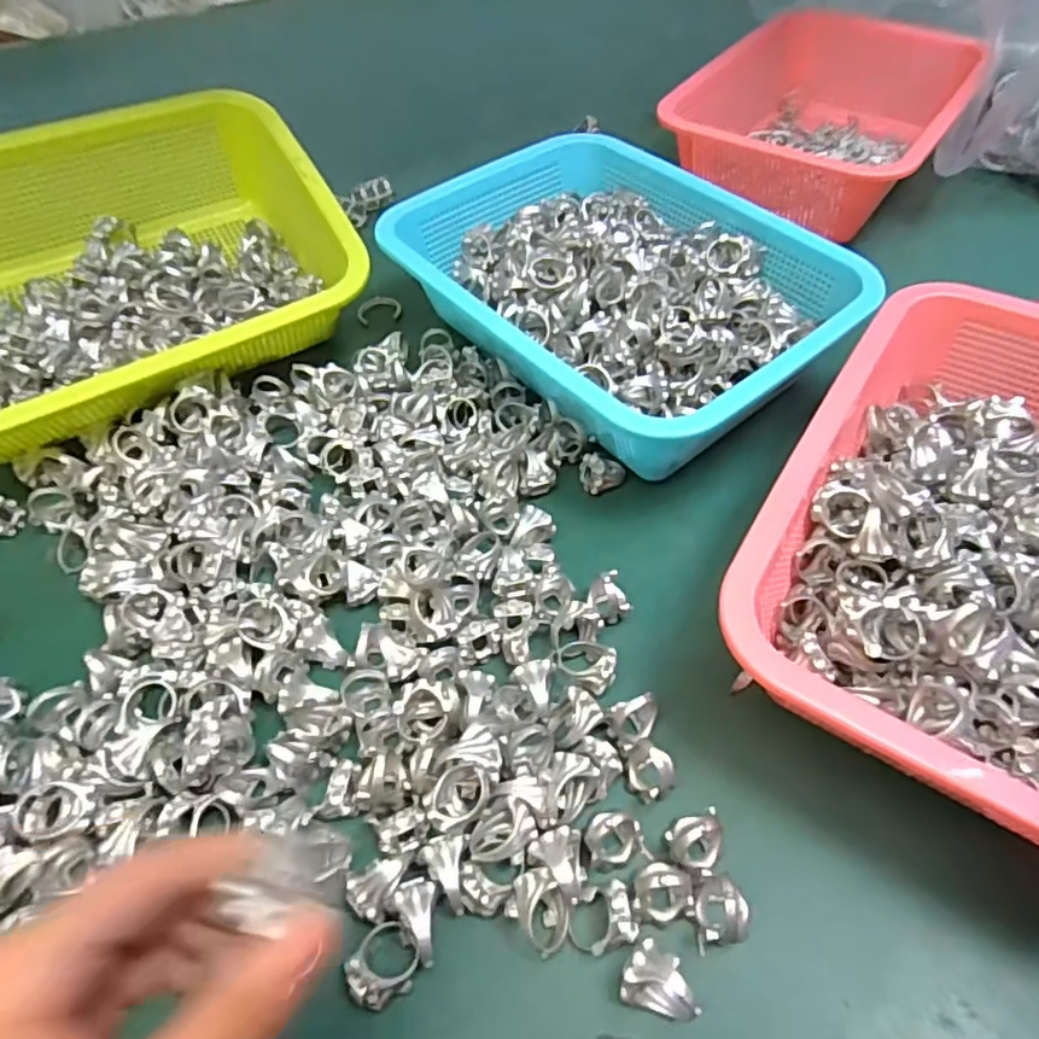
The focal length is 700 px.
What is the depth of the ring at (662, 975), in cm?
23.7
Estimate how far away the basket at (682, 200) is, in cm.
43.2
